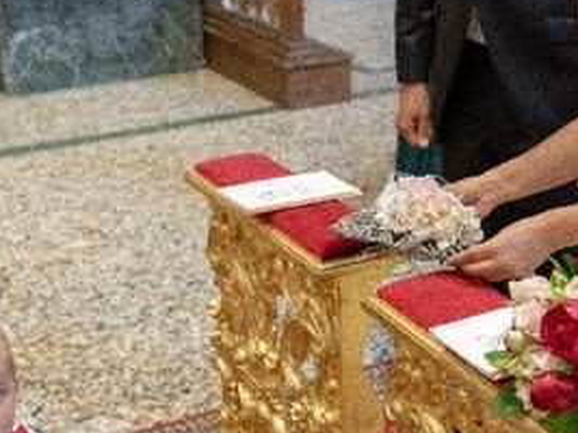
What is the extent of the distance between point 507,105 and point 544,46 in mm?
198

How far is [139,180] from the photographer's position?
5.13 m

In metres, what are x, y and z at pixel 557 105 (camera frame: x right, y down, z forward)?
(0.64, -0.27, 2.76)

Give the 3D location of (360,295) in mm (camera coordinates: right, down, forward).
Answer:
(124, 137, 2033)

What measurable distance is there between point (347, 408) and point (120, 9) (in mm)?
4907

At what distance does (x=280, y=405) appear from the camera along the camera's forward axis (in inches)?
92.3

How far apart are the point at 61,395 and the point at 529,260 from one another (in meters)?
1.92

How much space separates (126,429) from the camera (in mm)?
3172

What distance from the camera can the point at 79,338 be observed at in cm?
370

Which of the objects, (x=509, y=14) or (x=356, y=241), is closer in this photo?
(x=356, y=241)

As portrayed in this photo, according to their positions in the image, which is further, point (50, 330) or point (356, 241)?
point (50, 330)

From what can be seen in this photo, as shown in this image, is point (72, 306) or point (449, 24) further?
point (72, 306)

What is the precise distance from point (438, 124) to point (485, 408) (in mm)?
1561

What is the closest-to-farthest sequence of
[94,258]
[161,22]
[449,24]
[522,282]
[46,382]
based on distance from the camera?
[522,282] → [449,24] → [46,382] → [94,258] → [161,22]

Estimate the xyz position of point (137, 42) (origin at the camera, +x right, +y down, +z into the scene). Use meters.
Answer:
(-0.85, -0.99, 6.78)

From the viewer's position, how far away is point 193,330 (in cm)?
374

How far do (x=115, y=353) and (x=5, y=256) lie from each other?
958 millimetres

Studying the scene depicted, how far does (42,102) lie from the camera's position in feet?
21.1

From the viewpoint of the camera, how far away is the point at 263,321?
237cm

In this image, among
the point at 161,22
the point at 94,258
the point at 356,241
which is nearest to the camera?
the point at 356,241

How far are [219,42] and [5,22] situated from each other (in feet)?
3.85

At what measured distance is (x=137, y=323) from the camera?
12.4 ft

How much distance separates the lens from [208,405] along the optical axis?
328 centimetres
